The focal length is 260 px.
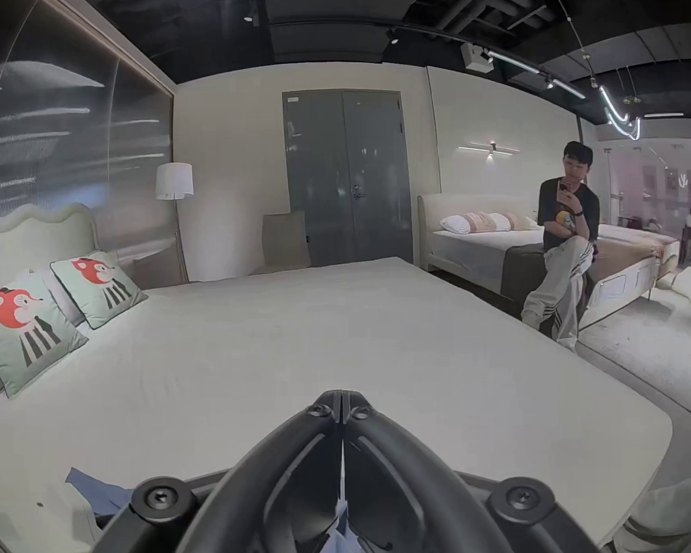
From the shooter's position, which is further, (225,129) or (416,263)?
(416,263)

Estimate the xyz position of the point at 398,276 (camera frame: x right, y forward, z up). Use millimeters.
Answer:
(229, 1093, -1)

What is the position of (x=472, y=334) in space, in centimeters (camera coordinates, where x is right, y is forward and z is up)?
(30.4, 56.1, -13.7)

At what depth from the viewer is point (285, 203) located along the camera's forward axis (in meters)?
2.801

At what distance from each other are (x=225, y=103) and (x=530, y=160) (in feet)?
14.422

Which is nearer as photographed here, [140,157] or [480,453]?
[480,453]

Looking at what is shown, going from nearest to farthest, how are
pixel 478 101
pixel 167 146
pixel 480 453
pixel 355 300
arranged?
pixel 480 453 < pixel 355 300 < pixel 167 146 < pixel 478 101

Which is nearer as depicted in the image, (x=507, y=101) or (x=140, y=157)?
(x=140, y=157)

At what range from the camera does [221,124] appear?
2.459 metres

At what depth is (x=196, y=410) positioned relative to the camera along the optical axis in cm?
36.6

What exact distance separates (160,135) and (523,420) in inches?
135.41

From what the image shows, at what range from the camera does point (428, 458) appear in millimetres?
61

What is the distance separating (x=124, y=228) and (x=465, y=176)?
12.490ft

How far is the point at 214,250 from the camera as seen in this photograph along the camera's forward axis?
2.753 metres

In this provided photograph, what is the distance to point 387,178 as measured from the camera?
9.594 ft

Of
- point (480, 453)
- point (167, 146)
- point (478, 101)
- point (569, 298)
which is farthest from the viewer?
point (478, 101)

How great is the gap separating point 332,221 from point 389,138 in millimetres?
1238

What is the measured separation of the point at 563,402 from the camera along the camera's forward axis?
0.292 metres

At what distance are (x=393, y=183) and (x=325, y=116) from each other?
3.734 ft

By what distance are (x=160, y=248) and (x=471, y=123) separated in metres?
4.075

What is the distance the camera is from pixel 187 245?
105.20 inches

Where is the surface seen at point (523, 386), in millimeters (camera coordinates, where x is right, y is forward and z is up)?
(311, 355, -192)

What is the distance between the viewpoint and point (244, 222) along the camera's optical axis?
2.760 m
